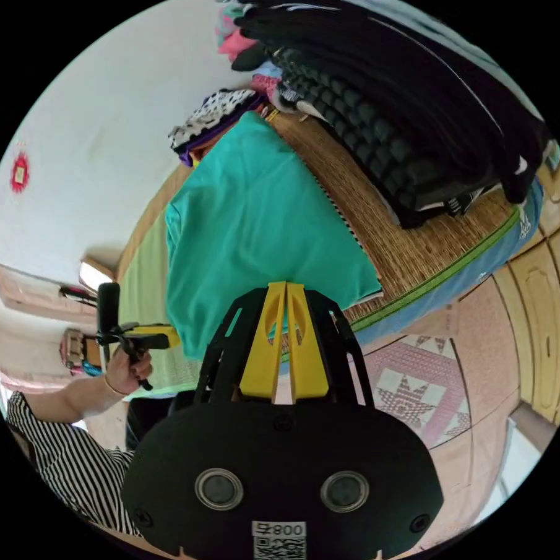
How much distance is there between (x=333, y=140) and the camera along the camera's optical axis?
25.0 cm

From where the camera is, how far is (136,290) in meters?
0.698

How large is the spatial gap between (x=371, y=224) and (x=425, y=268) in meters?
0.089

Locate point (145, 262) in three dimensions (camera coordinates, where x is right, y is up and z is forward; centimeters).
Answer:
(-64.0, 8.9, 67.9)

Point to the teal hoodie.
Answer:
[257,216]

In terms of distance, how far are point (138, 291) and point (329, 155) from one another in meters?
0.911

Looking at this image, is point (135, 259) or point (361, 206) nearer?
point (361, 206)

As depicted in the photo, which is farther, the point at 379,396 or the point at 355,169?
the point at 379,396

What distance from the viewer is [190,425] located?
39 millimetres

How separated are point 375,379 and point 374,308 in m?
0.623

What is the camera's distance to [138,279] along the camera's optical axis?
696 mm

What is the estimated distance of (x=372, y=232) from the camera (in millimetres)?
201

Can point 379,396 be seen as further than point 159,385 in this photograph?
Yes

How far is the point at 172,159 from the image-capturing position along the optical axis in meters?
0.623

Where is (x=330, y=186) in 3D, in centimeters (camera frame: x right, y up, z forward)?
(7.6, 14.4, 23.8)

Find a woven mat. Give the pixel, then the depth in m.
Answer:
[393,247], 0.185 m

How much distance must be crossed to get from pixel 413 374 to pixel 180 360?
0.820 metres

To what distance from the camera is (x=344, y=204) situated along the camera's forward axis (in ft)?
0.737

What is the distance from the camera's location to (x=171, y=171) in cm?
67.4
